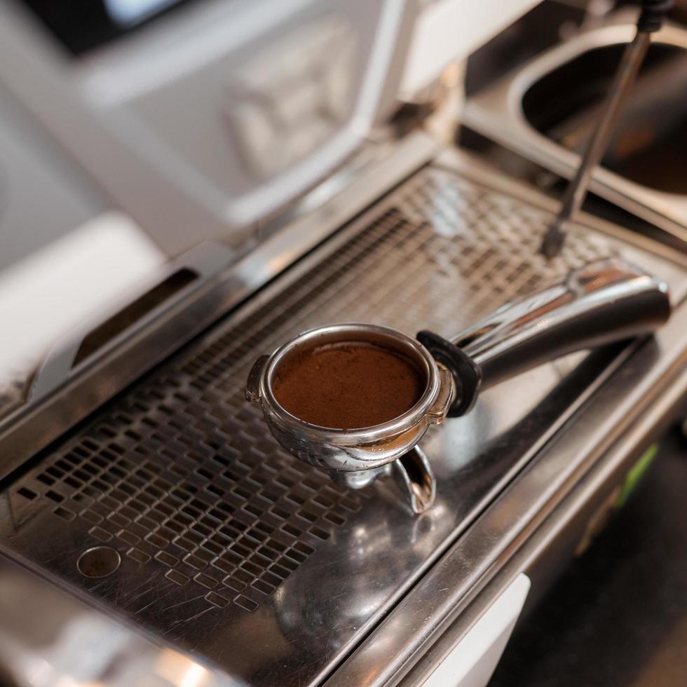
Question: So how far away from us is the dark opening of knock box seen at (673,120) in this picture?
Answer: I'd say 0.802 m.

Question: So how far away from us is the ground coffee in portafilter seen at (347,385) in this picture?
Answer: I'd say 0.519 m.

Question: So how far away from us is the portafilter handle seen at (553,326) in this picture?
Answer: I'd say 0.561 m.

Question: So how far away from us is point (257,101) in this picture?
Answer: I'd say 0.561 m.

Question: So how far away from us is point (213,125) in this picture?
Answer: I'd say 0.552 m.

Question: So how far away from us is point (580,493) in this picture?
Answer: I'd say 0.583 m.

